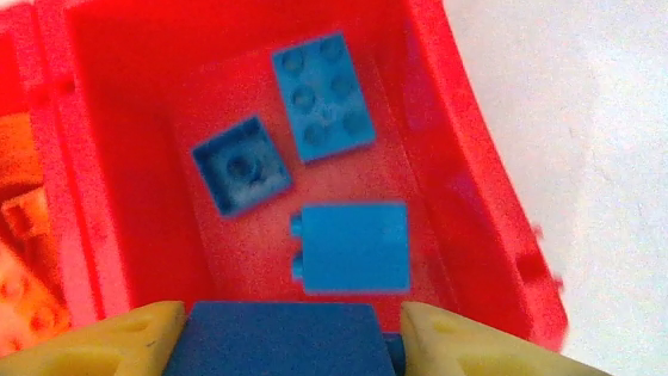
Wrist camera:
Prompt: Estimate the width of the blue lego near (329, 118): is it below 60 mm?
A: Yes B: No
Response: A: Yes

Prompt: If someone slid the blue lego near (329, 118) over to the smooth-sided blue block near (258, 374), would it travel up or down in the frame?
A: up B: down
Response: B: down

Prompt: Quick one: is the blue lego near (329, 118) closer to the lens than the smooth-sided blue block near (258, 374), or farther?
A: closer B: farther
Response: B: farther

